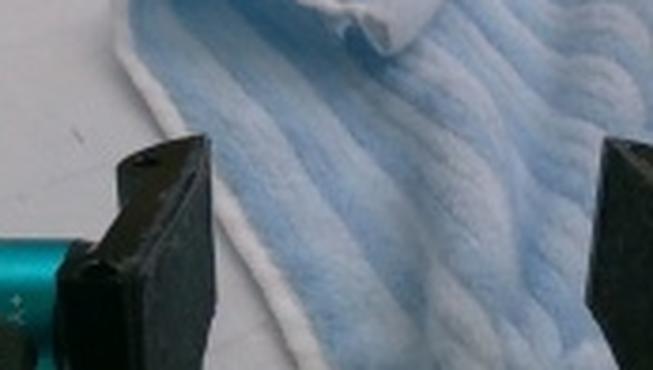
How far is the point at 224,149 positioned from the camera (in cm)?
20.4

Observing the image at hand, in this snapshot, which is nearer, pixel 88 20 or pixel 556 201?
pixel 556 201

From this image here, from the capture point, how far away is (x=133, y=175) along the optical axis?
0.093 metres

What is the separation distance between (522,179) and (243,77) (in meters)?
0.080

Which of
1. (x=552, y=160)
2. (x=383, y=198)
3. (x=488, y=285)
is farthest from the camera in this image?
(x=552, y=160)

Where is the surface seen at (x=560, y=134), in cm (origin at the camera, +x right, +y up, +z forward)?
(6.5, 1.4, 22.9)

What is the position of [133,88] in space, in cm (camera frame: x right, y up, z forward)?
(-5.1, 2.5, 21.5)

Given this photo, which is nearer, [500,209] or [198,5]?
[500,209]

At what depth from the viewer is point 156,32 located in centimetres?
23.1

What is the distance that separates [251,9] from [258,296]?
0.315 feet

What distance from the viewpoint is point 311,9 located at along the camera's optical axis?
223 mm

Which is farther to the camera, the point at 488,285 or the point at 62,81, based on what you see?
the point at 62,81

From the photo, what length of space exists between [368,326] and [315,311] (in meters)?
0.011

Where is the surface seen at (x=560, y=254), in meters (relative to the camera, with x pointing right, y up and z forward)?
(0.055, -0.016, 0.195)

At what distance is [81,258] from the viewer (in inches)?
2.92

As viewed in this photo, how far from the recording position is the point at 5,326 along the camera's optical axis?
0.069 metres

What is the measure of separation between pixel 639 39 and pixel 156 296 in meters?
0.212

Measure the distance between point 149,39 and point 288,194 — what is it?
0.223 feet

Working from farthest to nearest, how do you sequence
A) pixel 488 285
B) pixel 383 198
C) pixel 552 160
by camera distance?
pixel 552 160 > pixel 383 198 > pixel 488 285

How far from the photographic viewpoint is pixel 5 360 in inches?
2.55

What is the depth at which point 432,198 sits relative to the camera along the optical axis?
0.665ft

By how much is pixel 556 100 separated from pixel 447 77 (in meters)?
0.038

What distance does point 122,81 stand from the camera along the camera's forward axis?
21.7 centimetres
